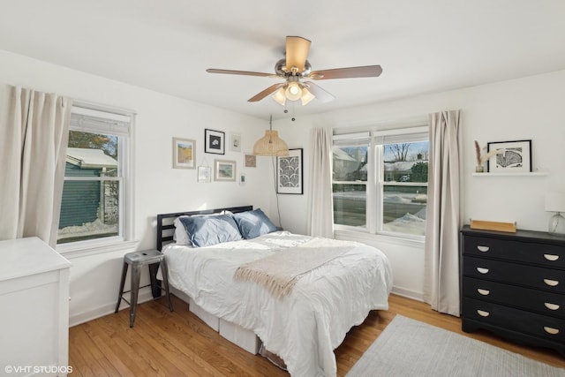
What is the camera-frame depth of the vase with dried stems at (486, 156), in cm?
287.3
